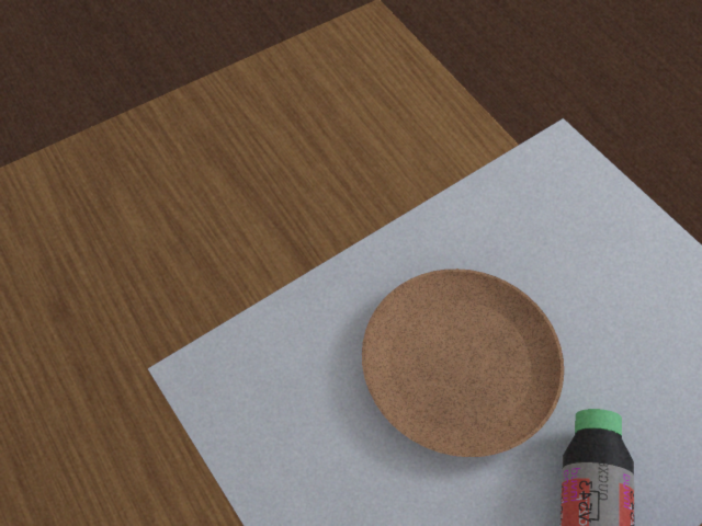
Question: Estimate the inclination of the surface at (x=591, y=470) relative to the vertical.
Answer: 65°

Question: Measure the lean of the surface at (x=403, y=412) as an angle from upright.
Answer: 65°

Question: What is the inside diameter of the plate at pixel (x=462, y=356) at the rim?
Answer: 13.9 cm

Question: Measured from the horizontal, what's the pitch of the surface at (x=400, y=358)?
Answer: 0°

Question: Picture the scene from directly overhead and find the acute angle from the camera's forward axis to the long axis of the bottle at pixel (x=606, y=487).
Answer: 9°

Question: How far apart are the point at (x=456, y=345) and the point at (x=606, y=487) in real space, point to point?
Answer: 14.2 cm

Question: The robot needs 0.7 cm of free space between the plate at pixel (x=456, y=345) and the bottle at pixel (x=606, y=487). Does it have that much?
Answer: yes

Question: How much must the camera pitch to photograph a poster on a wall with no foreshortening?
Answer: 60°

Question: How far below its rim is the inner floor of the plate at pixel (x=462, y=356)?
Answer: 1.1 cm

